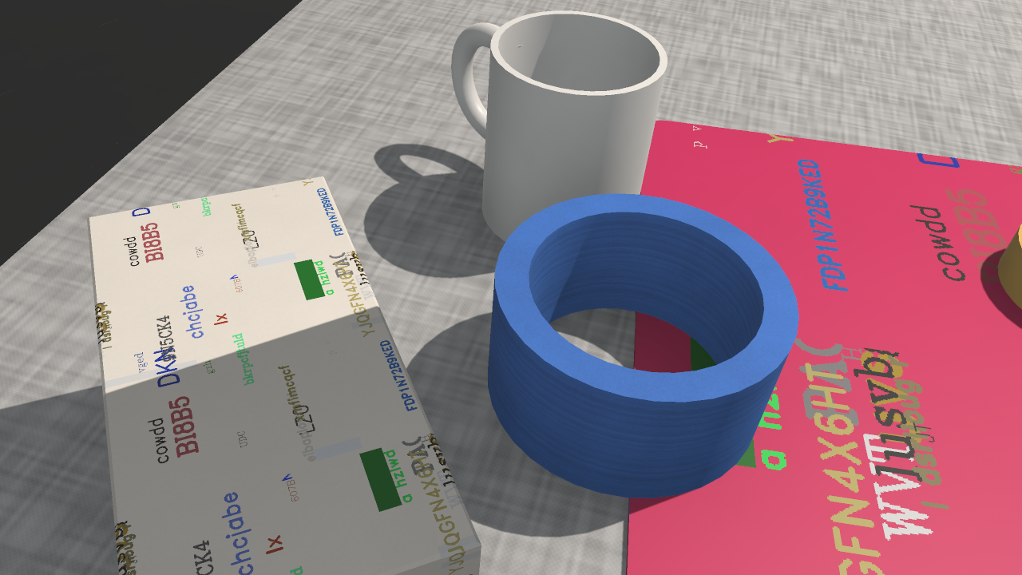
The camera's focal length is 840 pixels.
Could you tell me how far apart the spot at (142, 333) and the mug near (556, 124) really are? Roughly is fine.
0.17 m.
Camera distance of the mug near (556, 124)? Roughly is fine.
0.31 m.
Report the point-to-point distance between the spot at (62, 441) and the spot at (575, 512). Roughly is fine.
0.17 m.
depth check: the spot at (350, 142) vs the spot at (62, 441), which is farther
The spot at (350, 142).
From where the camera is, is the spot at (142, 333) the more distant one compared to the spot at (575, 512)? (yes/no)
No.
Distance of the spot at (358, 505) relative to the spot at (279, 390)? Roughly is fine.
0.04 m.
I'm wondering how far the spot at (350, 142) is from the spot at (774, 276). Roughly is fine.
0.22 m.
